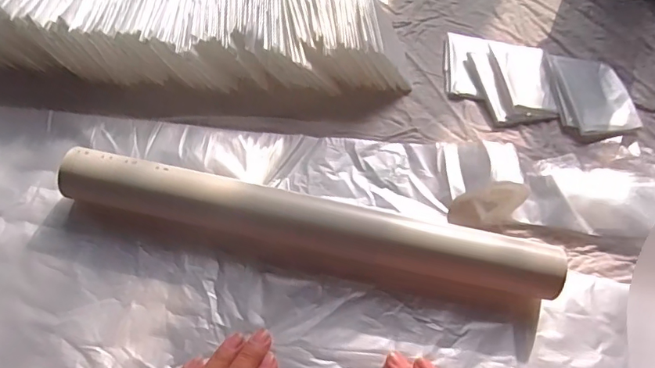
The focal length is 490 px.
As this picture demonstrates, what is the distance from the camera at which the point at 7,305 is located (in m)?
0.329

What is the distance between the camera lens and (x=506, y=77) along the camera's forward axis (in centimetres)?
47.5

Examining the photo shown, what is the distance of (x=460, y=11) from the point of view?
0.536 meters

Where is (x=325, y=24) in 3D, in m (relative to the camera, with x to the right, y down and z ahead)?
(-0.001, -0.138, 0.426)

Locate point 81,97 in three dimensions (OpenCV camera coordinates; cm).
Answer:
(-22.9, -8.1, 45.5)

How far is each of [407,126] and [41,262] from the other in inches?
12.23

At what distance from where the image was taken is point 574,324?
359 mm

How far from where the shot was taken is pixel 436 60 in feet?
1.617

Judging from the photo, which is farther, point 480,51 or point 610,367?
point 480,51

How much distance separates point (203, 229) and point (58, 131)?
15.7 cm

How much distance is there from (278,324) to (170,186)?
126mm

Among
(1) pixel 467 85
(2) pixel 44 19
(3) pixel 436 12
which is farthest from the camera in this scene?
(3) pixel 436 12

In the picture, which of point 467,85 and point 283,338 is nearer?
point 283,338

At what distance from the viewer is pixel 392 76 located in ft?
1.474

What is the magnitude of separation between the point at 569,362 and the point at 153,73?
0.403m

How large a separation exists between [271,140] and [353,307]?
157 mm

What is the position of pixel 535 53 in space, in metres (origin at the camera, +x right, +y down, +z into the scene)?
(0.209, -0.131, 0.498)

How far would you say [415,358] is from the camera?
0.333 metres

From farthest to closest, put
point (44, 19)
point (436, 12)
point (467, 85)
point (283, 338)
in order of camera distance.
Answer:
1. point (436, 12)
2. point (467, 85)
3. point (44, 19)
4. point (283, 338)

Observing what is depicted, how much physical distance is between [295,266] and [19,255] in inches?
7.77

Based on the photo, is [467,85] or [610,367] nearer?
[610,367]

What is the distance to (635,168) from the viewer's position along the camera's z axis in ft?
1.427

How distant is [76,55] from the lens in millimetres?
415
